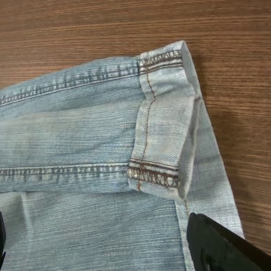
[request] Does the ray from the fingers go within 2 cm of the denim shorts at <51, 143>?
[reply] no
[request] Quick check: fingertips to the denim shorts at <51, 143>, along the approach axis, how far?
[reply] about 10.1 cm
